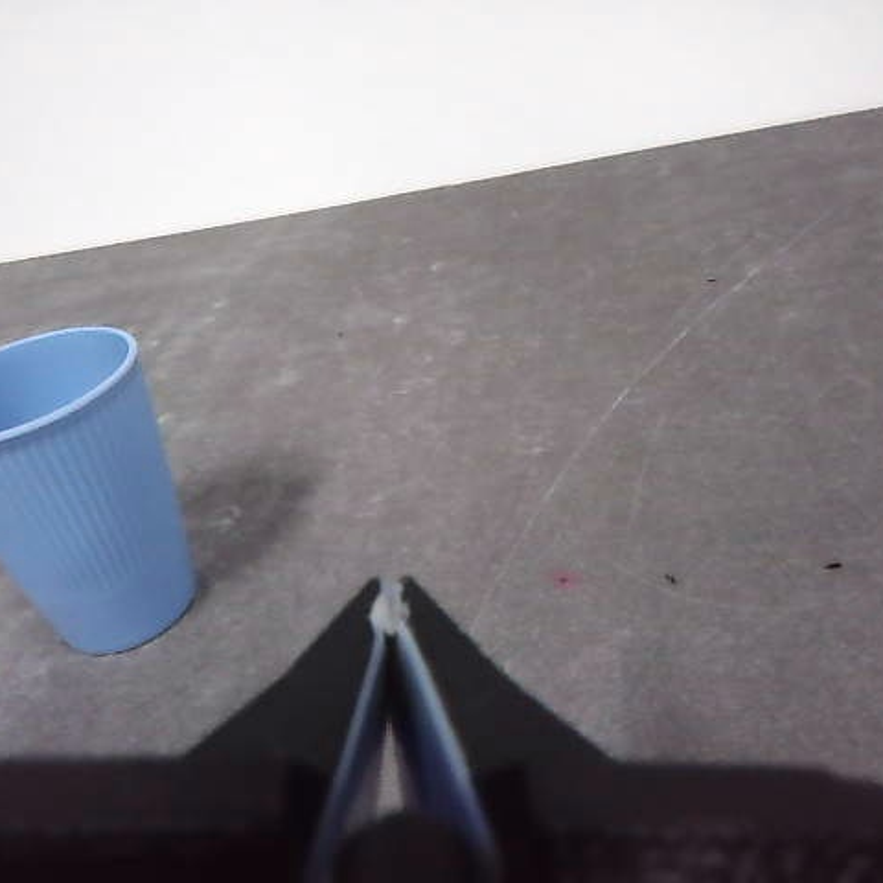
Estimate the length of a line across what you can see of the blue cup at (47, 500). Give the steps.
Physical span ≈ 12.0 cm
Edge pixels: (7, 347), (88, 651)
Apparent span = √((88 − 7)² + (651 − 347)²) = 315 px
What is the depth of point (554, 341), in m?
0.454
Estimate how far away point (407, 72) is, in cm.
69.1
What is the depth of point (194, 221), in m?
0.793
